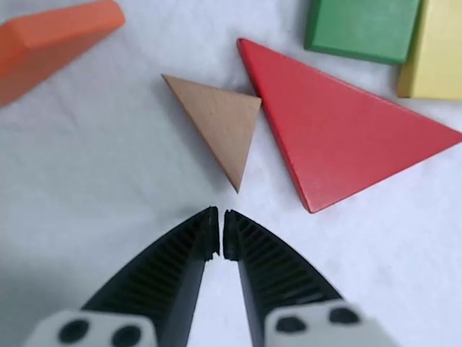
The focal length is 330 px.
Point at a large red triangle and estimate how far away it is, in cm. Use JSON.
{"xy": [346, 136], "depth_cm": 12.0}
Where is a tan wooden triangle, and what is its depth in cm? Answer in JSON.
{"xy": [216, 120], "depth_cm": 11.2}
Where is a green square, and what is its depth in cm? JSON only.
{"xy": [360, 28], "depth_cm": 10.9}
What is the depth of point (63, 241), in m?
0.12
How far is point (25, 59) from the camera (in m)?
0.09
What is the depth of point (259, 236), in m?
0.11
